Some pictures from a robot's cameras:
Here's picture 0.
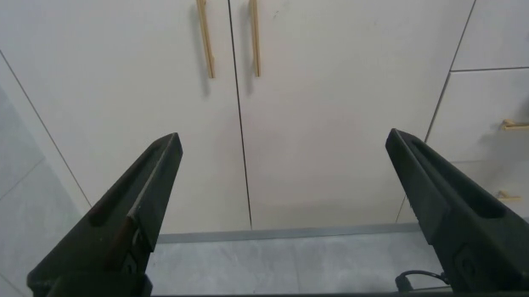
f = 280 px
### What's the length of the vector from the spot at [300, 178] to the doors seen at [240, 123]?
20.5 cm

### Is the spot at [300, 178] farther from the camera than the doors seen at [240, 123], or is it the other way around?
the spot at [300, 178]

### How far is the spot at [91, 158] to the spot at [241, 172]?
32.6 cm

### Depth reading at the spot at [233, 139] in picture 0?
58.0 cm

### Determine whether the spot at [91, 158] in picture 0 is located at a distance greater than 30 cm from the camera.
yes

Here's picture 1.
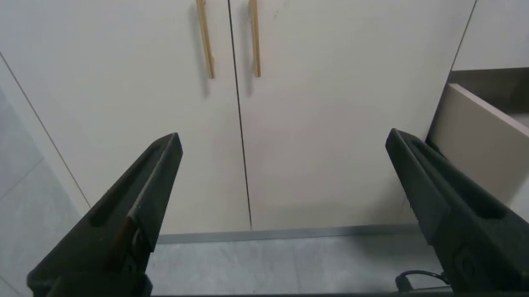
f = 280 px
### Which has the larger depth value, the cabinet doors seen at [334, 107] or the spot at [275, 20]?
the cabinet doors seen at [334, 107]

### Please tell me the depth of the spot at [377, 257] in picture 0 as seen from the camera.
76.3 cm

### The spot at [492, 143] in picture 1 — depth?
45.9 cm

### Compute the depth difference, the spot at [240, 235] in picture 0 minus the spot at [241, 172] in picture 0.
16.7 cm

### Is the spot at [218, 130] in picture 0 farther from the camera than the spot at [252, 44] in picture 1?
yes

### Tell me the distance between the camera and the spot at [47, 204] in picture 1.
56.8 cm

